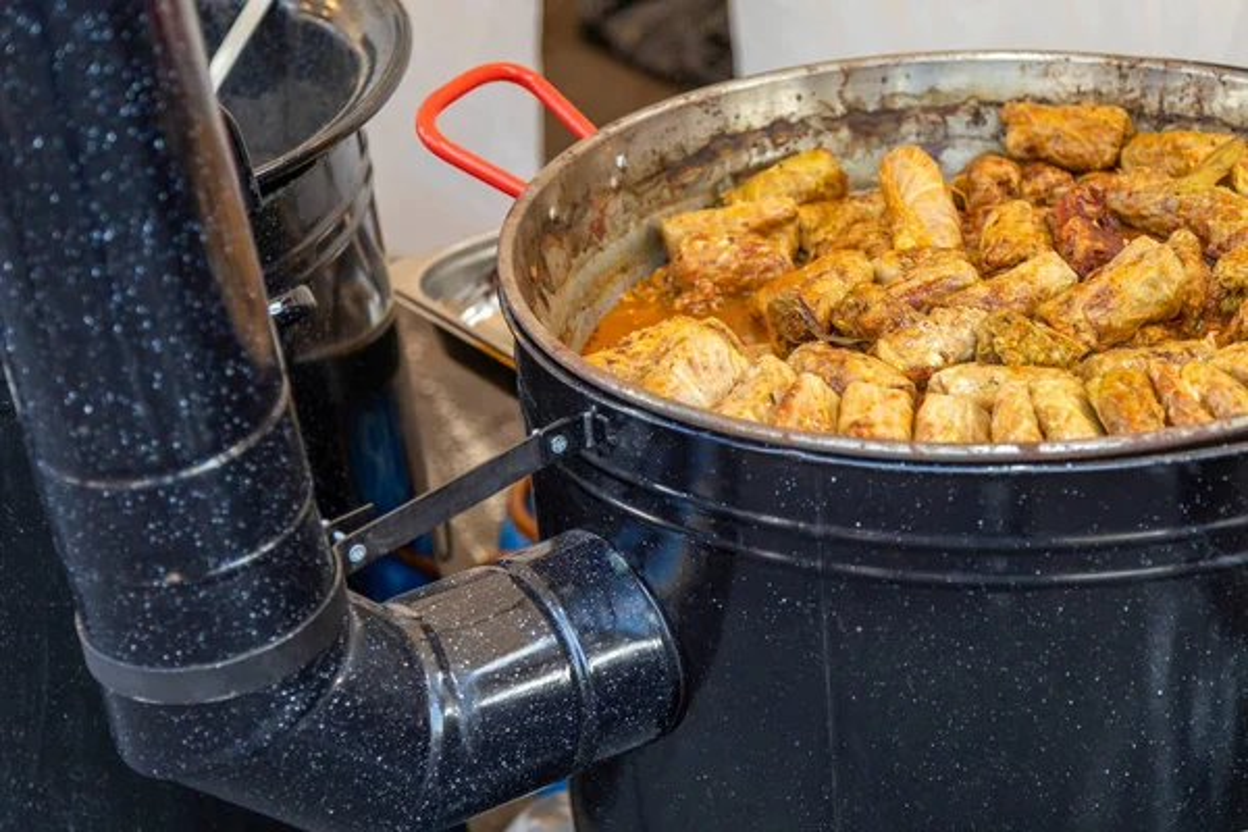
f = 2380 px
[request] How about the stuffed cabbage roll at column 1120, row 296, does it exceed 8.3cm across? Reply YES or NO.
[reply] NO
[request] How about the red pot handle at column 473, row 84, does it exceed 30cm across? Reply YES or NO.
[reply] NO
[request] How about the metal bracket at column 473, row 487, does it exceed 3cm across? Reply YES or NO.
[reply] NO
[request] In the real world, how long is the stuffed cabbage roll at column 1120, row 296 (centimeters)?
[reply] 9
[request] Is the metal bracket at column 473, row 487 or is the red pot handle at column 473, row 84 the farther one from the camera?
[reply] red pot handle
